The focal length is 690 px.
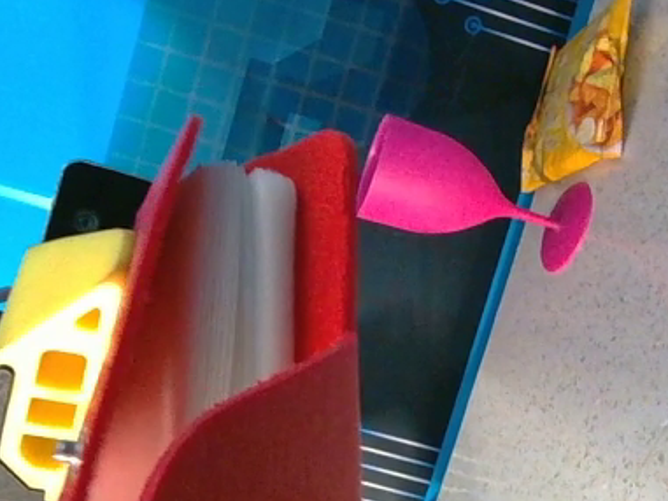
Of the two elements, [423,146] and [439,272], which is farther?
[439,272]

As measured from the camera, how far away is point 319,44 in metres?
0.710

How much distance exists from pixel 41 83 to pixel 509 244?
490 mm

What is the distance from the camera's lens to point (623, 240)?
1.532 ft

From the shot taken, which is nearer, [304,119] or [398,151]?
[398,151]

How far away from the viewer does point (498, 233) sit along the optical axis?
724 millimetres

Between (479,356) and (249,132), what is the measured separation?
328 millimetres

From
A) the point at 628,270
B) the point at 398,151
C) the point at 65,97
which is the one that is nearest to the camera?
the point at 628,270

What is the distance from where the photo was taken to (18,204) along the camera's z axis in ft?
2.220

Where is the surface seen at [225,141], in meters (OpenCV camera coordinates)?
(-0.110, -0.109, 0.702)

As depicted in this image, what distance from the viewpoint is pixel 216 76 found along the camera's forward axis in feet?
2.295

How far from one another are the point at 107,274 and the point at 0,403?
39 mm

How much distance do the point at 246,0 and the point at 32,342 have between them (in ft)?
2.041

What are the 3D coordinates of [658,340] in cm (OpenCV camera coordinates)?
(18.4, 5.2, 39.2)

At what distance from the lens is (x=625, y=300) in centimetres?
43.9

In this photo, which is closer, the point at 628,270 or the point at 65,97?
the point at 628,270

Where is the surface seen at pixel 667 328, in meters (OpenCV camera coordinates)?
(0.186, 0.044, 0.386)

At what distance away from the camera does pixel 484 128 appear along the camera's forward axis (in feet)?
2.388

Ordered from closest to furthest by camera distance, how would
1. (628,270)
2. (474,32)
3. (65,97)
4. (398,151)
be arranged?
(628,270) < (398,151) < (65,97) < (474,32)

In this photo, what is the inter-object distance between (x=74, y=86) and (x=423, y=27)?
0.354 metres

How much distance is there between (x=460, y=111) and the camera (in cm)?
72.5

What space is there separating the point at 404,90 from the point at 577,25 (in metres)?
0.180

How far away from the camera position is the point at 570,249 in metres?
0.539
